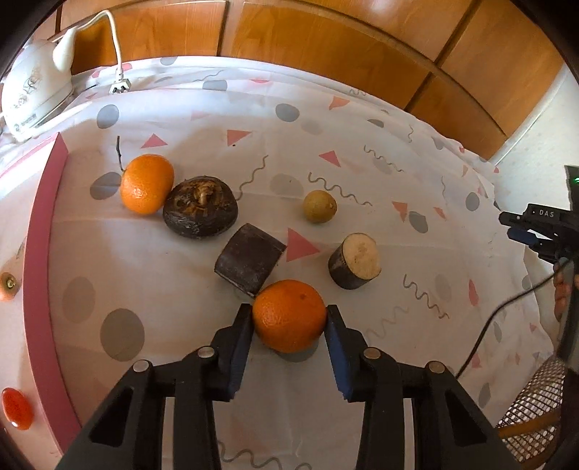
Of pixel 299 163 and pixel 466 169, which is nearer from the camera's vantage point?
pixel 299 163

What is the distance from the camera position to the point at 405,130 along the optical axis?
278 mm

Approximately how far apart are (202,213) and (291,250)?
65 mm

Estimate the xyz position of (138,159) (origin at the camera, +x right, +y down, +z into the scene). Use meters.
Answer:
(-0.096, -0.060, 0.111)

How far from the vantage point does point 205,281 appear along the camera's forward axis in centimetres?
12.6

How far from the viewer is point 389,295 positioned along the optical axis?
16.1 centimetres

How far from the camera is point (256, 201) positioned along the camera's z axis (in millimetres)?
166

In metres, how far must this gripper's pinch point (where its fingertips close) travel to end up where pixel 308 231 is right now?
0.064

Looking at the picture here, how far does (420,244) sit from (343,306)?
12.2 centimetres

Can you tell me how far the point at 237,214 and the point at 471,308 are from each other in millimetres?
264

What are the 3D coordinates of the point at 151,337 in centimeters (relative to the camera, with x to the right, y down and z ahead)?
(-7.5, 4.8, 10.0)

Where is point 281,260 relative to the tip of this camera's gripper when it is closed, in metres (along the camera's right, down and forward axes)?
(-0.004, -0.029, 0.018)

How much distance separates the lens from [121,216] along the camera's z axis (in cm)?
12.5

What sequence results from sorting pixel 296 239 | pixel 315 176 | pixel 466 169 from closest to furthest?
1. pixel 296 239
2. pixel 315 176
3. pixel 466 169

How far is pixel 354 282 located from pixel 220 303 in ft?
0.283

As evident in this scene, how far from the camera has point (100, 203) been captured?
0.123 m

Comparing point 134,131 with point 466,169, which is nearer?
point 134,131

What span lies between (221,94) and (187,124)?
0.062m

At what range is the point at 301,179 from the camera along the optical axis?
0.194 meters

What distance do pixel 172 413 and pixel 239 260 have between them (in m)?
0.095

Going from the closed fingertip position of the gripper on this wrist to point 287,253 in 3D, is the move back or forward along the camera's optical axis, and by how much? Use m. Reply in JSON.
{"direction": "forward", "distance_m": 0.022}

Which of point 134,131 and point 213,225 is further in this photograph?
point 134,131

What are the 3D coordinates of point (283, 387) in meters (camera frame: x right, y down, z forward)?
(-0.003, 0.076, 0.108)

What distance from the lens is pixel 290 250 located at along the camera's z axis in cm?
15.5

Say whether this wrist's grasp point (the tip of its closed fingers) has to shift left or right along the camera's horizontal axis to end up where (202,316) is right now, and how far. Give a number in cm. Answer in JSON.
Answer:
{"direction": "left", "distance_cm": 4.8}

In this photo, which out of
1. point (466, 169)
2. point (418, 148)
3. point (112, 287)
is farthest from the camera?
point (466, 169)

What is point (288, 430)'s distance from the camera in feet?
0.314
